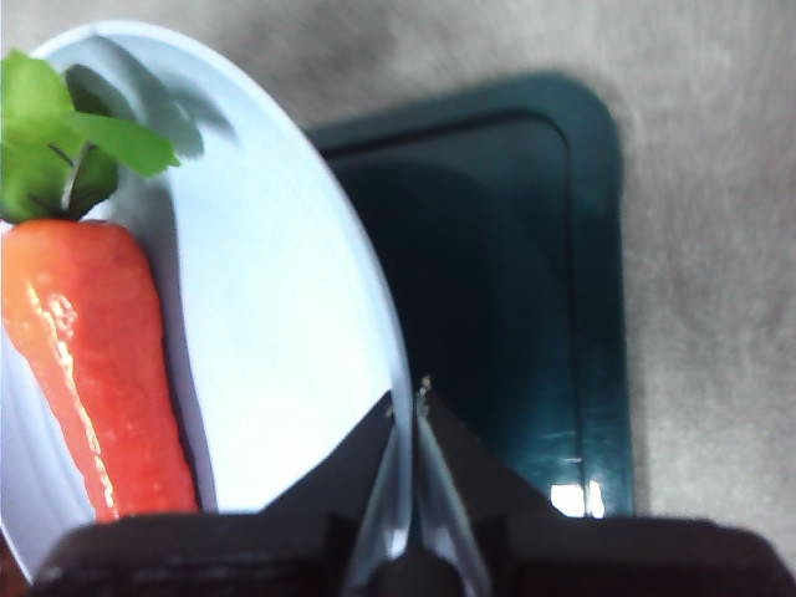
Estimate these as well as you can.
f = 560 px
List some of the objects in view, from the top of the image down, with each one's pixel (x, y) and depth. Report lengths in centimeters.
1. dark green tray: [490, 215], 16.7 cm
2. orange toy carrot: [80, 300], 16.7 cm

